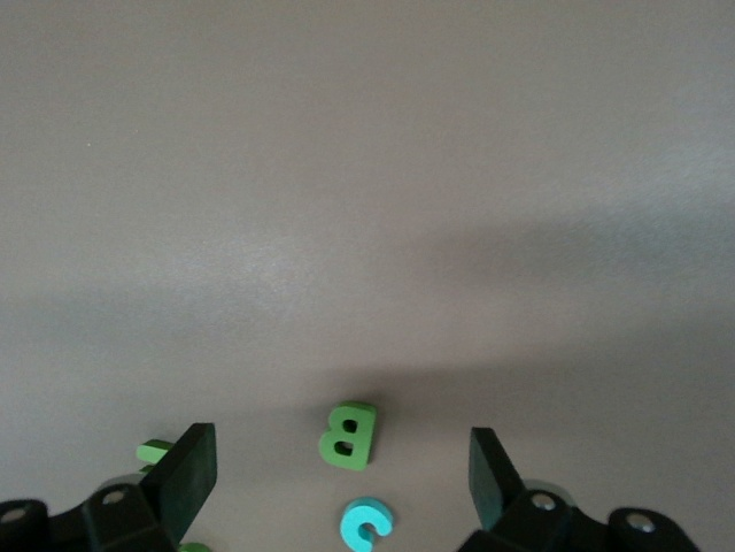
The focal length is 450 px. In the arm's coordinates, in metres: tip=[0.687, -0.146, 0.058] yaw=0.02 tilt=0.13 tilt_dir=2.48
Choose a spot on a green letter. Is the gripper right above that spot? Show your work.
Green letter: at (346, 443)
Where the gripper would land: (360, 410)
Offset right in the image ~ -0.009 m
Offset up in the image ~ -0.020 m
Image right, in the arm's axes = (cos(yaw), sin(yaw)) = (cos(0.02), sin(0.02)) = (1.000, 0.020)
Image up, in the arm's axes = (-sin(yaw), cos(yaw)) = (-0.020, 1.000)
Move = offset right * image right + offset up * image up = -0.009 * (1.000, 0.020) + (-0.020) * (-0.020, 1.000) = (-0.009, -0.020) m
Target = tip + move = (0.687, -0.146) + (-0.009, -0.020) = (0.678, -0.166) m
Length of the move = sqrt((-0.009)**2 + (-0.020)**2) = 0.022 m
Lined up (within 0.02 m)? 0.022 >= 0.02, so no
